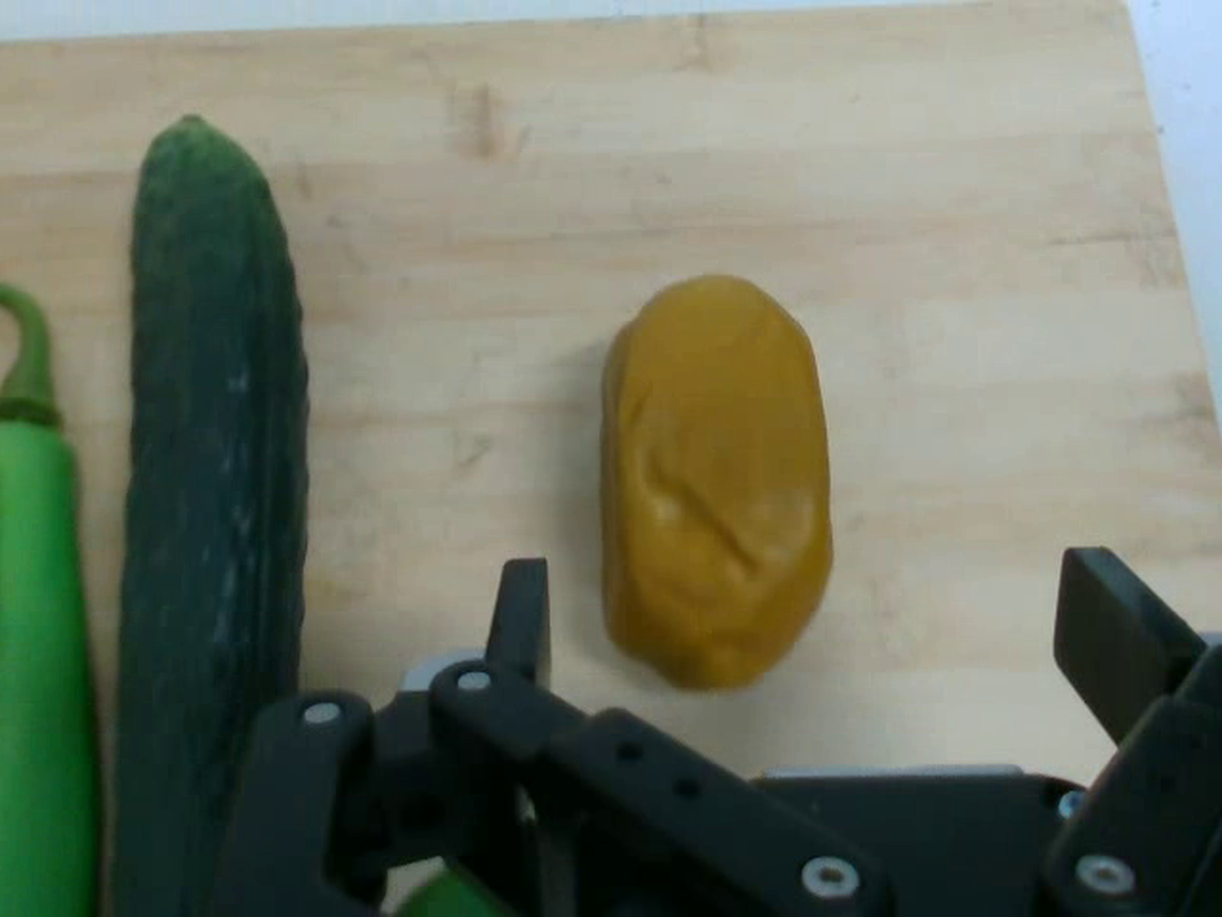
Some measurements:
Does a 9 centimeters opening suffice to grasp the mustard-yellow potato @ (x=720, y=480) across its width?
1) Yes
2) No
1) Yes
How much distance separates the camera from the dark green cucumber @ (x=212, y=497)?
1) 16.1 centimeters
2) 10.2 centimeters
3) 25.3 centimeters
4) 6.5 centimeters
3) 25.3 centimeters
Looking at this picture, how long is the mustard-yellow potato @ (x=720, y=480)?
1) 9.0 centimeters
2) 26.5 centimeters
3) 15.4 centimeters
1) 9.0 centimeters
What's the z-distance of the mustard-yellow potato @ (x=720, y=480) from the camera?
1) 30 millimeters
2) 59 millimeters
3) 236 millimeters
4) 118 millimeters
3) 236 millimeters
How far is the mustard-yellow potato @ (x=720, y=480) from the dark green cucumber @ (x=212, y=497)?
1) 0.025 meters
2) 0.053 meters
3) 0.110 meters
3) 0.110 meters
